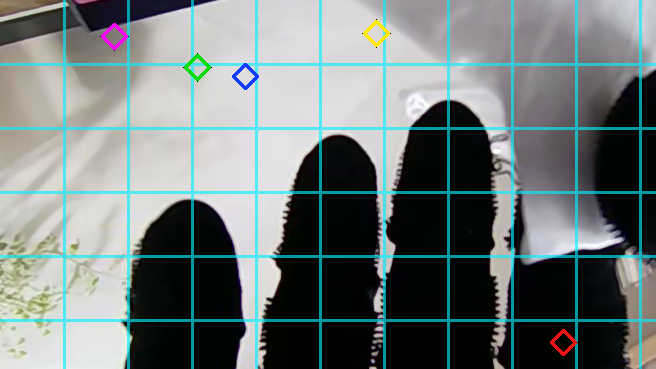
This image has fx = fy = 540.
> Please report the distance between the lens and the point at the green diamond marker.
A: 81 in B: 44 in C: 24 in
C
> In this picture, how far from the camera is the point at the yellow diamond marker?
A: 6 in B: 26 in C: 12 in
B
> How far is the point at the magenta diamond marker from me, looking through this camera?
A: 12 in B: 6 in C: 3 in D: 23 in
D
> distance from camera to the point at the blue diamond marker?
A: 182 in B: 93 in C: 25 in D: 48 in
C
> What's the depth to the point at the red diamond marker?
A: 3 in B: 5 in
A
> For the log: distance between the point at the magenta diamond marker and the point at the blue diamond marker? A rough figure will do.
5 in.
